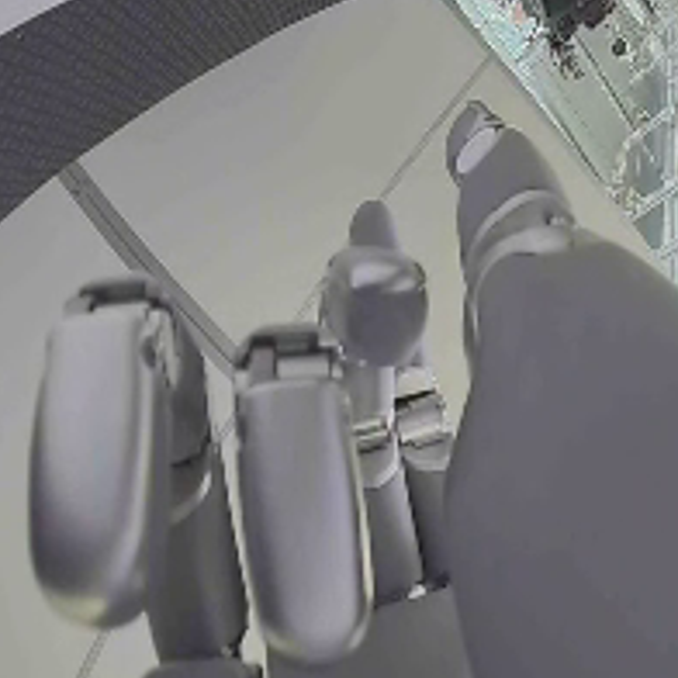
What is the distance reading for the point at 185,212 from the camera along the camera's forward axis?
2.995 ft

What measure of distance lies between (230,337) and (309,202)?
313mm

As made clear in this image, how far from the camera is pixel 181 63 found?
0.405 m

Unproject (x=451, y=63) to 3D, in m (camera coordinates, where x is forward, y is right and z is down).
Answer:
(1.280, 0.304, -0.661)

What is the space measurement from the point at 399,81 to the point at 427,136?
148 mm

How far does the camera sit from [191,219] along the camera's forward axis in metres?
0.921

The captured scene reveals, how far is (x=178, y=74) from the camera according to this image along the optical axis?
16.26 inches

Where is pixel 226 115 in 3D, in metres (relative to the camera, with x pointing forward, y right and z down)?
(0.973, -0.256, -0.368)

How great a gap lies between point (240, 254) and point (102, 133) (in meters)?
0.599

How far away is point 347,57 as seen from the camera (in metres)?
1.130

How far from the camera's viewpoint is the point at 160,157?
89.7 cm

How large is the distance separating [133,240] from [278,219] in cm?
31.1

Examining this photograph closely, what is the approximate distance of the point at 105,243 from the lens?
82.6 centimetres

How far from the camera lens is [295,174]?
1055 mm

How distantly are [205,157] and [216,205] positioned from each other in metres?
0.084

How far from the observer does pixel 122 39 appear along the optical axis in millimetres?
312

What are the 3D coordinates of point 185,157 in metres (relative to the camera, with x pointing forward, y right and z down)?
(0.923, -0.321, -0.280)
